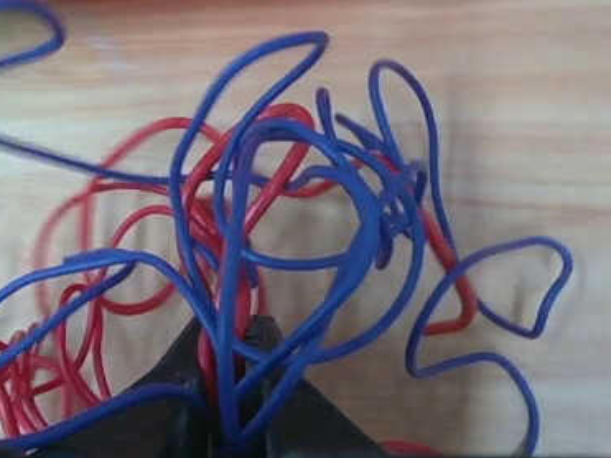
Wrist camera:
> Tell which is farther away: the point at (287, 407) or the point at (555, 14).
Probably the point at (555, 14).
> From this vantage point, how far off is the point at (162, 2)?
7.5 in.
> Please tell me whether the point at (547, 160) or the point at (78, 96) is farther from the camera.
The point at (78, 96) lies farther out.
